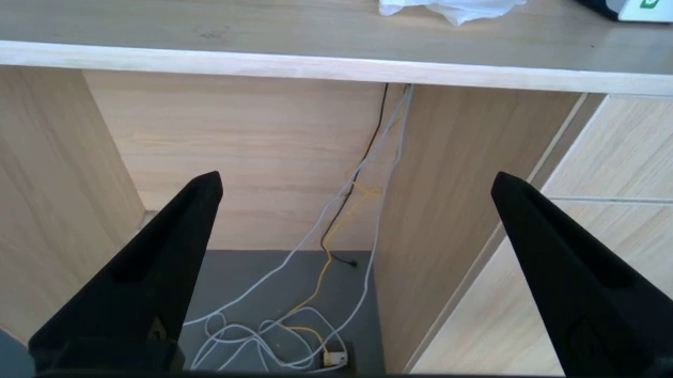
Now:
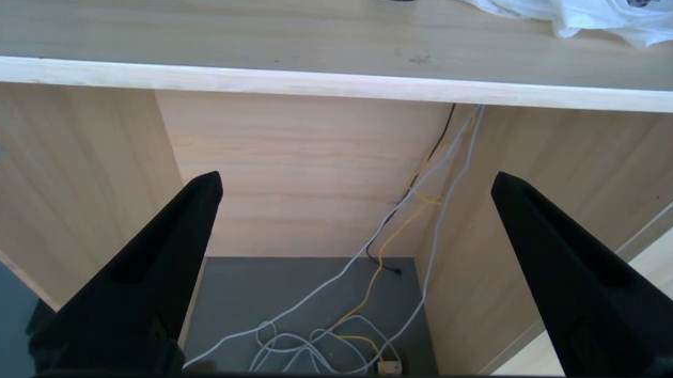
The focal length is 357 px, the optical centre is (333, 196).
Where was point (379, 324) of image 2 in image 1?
[329, 315]
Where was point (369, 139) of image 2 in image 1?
[306, 130]
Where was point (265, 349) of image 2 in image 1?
[212, 340]
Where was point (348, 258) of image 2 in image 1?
[304, 251]
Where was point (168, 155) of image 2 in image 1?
[107, 145]
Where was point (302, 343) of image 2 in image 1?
[250, 334]
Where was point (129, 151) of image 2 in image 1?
[52, 139]
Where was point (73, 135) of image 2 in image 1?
out of view
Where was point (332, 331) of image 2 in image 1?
[281, 322]
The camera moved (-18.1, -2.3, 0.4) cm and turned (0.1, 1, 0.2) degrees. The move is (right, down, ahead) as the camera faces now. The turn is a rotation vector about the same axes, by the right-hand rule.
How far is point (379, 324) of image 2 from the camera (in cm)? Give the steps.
Same point in image 1: (329, 315)
Lens distortion: small
Corrected for the turn = (329, 315) rotated by (-0.1, -1, -0.2) degrees = (323, 316)
Shift in x = 323 − 379 = -56 px
Pixels from centre = 323 − 333 = -10 px
Depth = (focal length × move right − pixels from centre × move ahead) / shift = (357 × (-18.1) − (-10) × 0.4) / (-56) = (-6461.7 − (-4)) / (-56) = -6457.7 / (-56) = 115.3 cm
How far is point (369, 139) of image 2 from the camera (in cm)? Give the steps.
Same point in image 1: (306, 130)
Lens distortion: small
Corrected for the turn = (306, 130) rotated by (-0.1, -1, -0.2) degrees = (300, 131)
Shift in x = 300 − 369 = -69 px
Pixels from centre = 300 − 333 = -33 px
Depth = (focal length × move right − pixels from centre × move ahead) / shift = (357 × (-18.1) − (-33) × 0.4) / (-69) = (-6461.7 − (-13.2)) / (-69) = -6448.5 / (-69) = 93.5 cm
